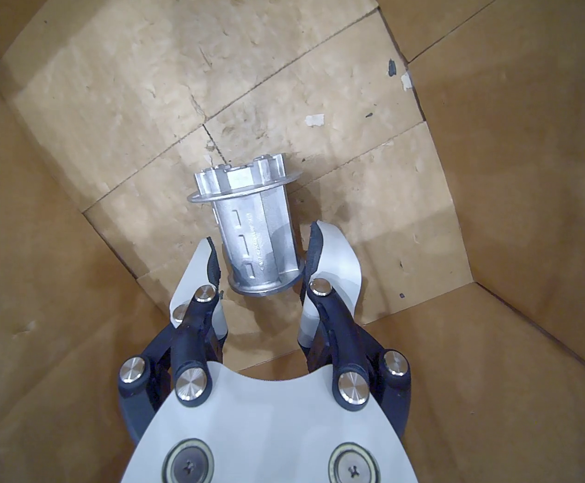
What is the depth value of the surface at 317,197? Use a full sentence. The camera is separated from the surface at 317,197 by 14.2 cm.
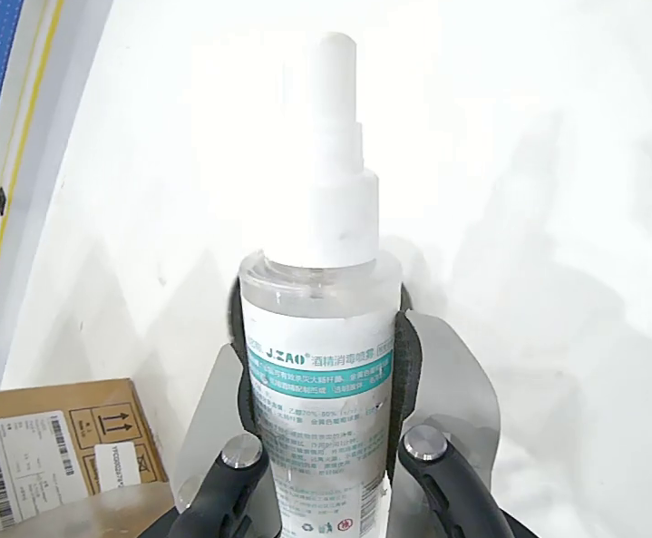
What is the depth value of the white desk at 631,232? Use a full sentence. The camera is separated from the white desk at 631,232 by 14.7 cm.
